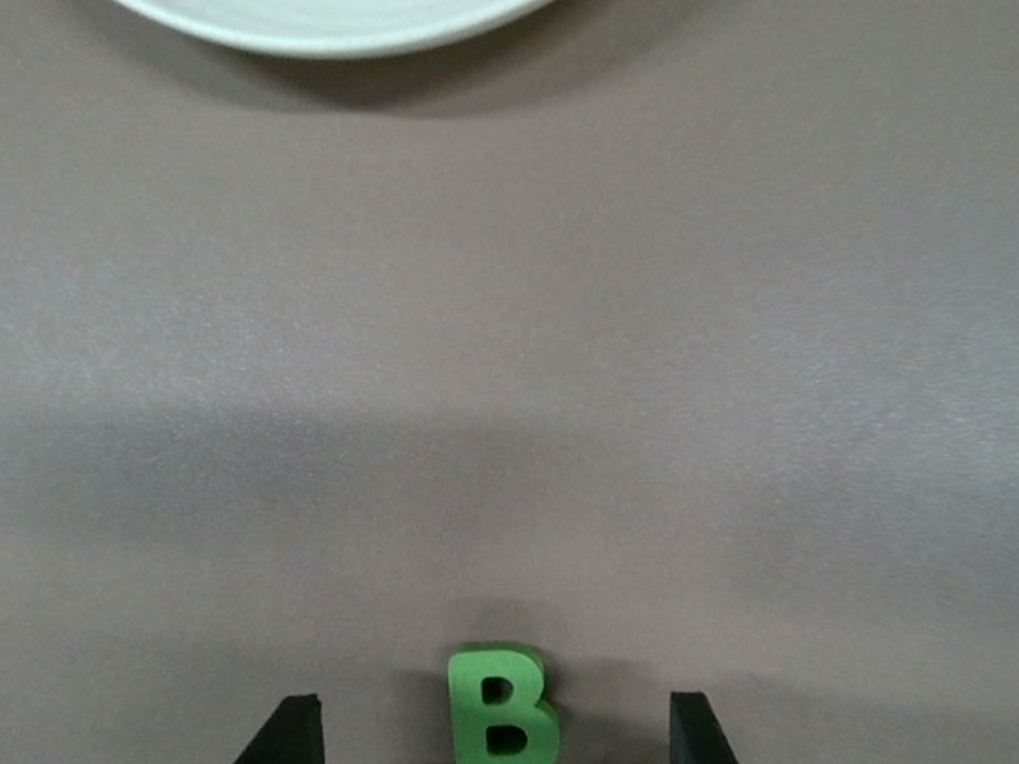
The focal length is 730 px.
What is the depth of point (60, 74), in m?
0.183
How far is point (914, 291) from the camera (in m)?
0.167
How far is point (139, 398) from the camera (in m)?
0.183
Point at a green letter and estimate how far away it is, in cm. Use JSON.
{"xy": [503, 721], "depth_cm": 16.9}
